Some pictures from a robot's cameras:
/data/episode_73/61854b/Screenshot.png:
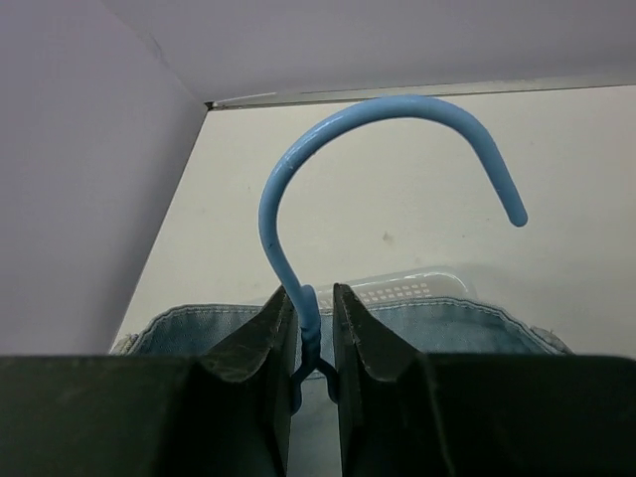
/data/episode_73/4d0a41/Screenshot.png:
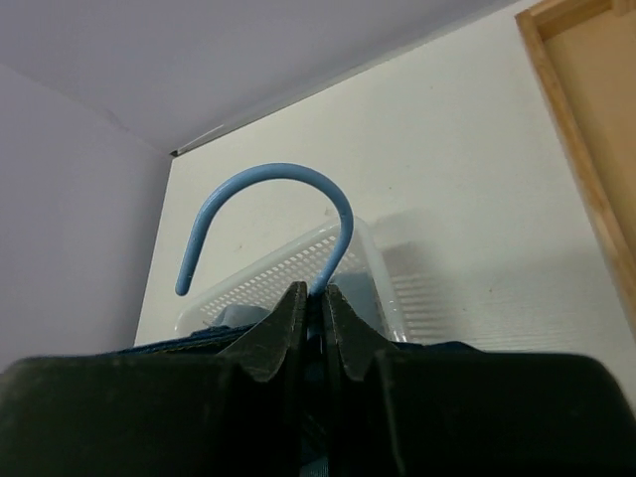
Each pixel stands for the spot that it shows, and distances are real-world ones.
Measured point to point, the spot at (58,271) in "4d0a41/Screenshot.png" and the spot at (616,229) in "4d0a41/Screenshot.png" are 89.4 cm apart.
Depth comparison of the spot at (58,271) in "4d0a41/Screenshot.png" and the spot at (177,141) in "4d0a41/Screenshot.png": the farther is the spot at (177,141) in "4d0a41/Screenshot.png".
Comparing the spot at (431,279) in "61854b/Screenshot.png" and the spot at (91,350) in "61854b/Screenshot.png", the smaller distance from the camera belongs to the spot at (431,279) in "61854b/Screenshot.png".
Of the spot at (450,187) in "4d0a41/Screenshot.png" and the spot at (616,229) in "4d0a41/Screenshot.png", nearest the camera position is the spot at (616,229) in "4d0a41/Screenshot.png".
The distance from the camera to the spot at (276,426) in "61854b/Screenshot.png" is 7.8 cm.
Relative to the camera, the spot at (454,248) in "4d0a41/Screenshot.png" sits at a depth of 48.0 cm.
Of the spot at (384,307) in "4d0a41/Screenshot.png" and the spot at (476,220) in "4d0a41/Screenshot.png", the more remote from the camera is the spot at (476,220) in "4d0a41/Screenshot.png".
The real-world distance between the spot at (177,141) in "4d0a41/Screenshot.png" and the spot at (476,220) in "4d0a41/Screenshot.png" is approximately 78.3 cm.
